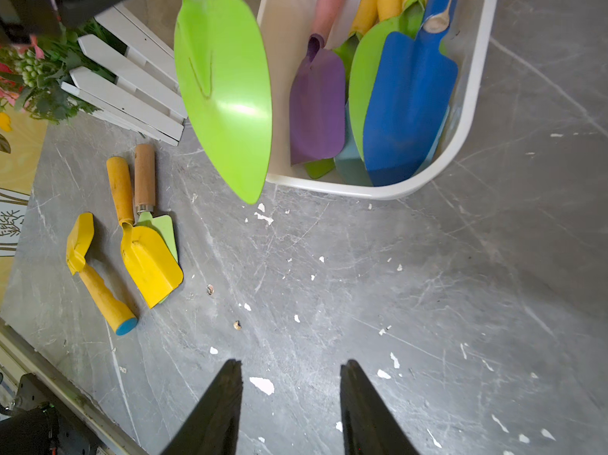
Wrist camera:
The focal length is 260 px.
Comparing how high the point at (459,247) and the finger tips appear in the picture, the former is higher.
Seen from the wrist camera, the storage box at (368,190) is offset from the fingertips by 5.0 centimetres right.
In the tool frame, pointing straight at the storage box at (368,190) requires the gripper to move up.
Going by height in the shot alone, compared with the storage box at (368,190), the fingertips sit lower.
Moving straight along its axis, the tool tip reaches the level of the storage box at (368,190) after 9.1 centimetres.
